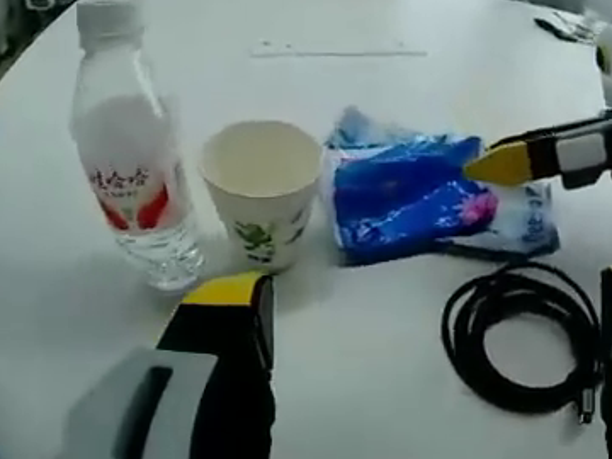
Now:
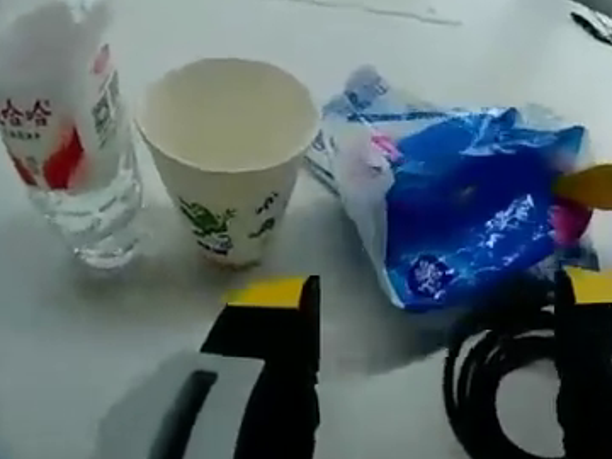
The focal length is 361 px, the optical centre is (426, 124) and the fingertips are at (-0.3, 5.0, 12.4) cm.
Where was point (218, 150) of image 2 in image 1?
[259, 183]
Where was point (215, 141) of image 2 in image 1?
[250, 181]
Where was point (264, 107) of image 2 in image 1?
[284, 151]
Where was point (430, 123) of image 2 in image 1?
[396, 145]
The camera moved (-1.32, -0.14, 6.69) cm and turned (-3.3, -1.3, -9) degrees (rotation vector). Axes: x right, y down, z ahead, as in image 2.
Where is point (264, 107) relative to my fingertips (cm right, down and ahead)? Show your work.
In image 1: (284, 151)
Lens distortion: small
Without the rotation = (284, 151) rotated by (3.3, 1.3, 9) degrees = (293, 108)
Parallax in x = 293 - 264 = 29 px
Pixels from centre = 293 - 426 = -133 px
Depth = (focal length * move right - pixels from centre * move ahead) / parallax = (361 * (-1.32) - (-133) * 6.69) / 29 = (-476.52 - (-889.77)) / 29 = 413.25 / 29 = 14.2 cm
Right of the camera: about -6.9 cm
Down from the camera: about -0.7 cm
Offset = (right, down, depth) - fingertips = (-6.9, -0.7, 14.2) - (-0.3, 5.0, 12.4) = (-6.6, -5.7, 1.8) cm
Would the fingertips close on that exact spot? no
